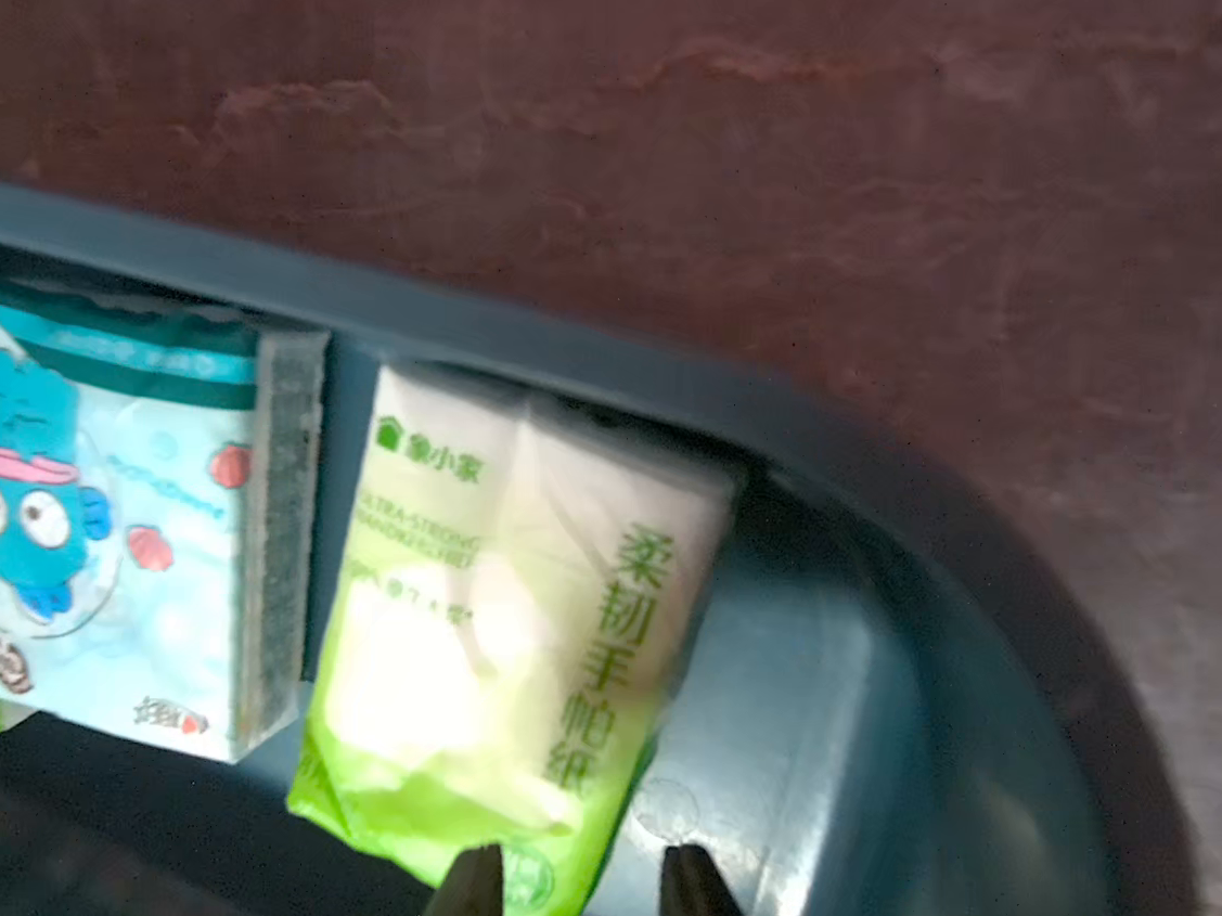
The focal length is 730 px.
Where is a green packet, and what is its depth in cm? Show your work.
Location: (536, 528)
Edge pixels: (335, 598), (661, 708)
Size in the image = sqrt((661 - 335)^2 + (708 - 598)^2) = 344 px
True size: about 5.0 cm
Depth = focal length * true size / size in the image = 730 * 5.0 / 344 = 10.6 cm
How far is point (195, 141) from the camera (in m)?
0.140
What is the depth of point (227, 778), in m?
0.163
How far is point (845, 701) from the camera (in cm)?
12.0
